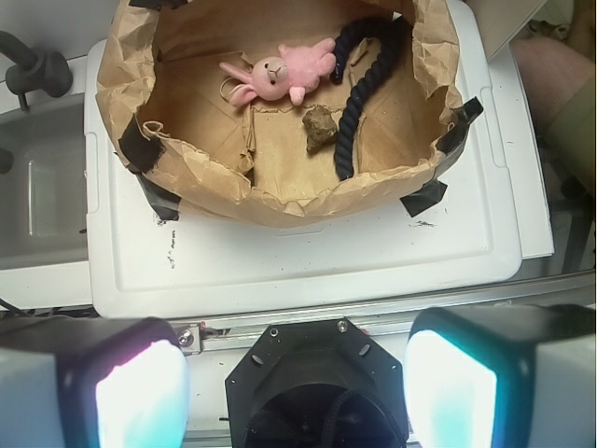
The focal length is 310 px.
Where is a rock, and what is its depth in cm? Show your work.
Location: (319, 128)
Endpoints: (316, 106), (323, 145)
Size in pixels = √((323 − 316)² + (145 − 106)²) = 40 px
True size ≈ 3.5 cm
Depth = focal length × true size / size in pixels = 310 × 3.5 / 40 = 27.1 cm
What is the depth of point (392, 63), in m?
0.280
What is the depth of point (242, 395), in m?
0.260
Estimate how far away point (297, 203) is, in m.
0.156
